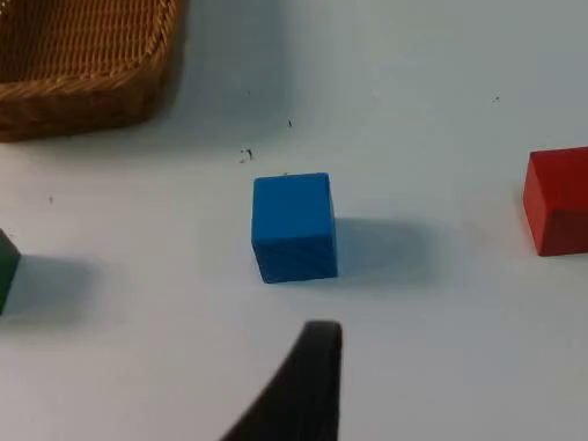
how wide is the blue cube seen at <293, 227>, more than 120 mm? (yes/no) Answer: no
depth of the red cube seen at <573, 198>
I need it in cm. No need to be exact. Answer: 43 cm or so.
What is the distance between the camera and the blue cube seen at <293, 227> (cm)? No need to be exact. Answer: About 44 cm.
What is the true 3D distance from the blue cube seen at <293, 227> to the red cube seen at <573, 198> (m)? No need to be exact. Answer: I'd say 0.17 m.
